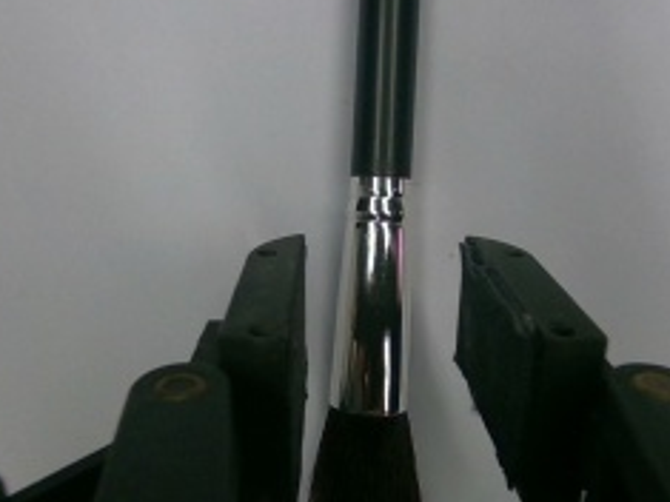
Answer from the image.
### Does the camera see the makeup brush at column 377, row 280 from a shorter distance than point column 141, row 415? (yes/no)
no

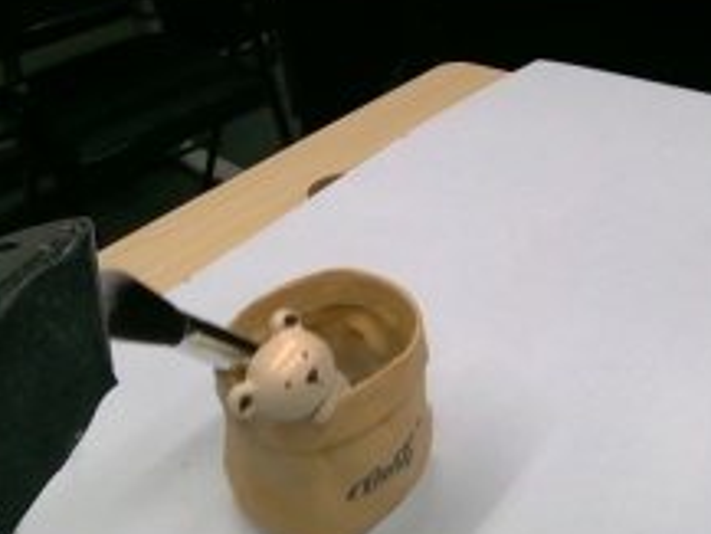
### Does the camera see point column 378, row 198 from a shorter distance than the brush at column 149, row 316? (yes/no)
no

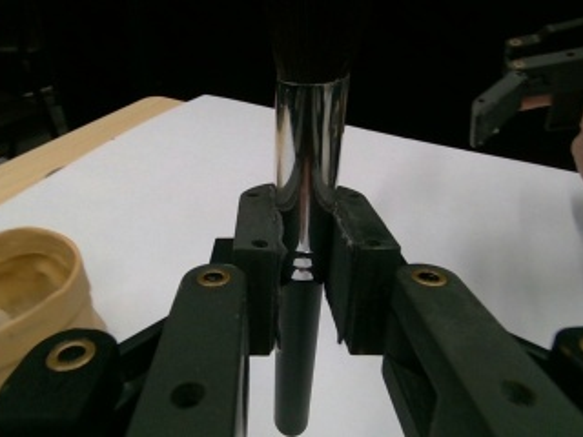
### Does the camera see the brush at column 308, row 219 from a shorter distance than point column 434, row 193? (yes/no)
yes

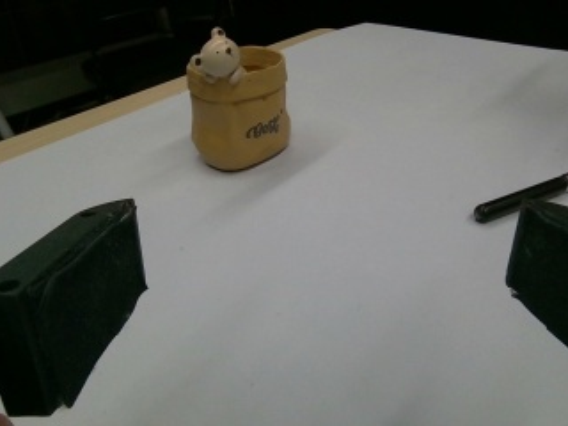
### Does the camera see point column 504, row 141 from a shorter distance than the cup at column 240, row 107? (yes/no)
no

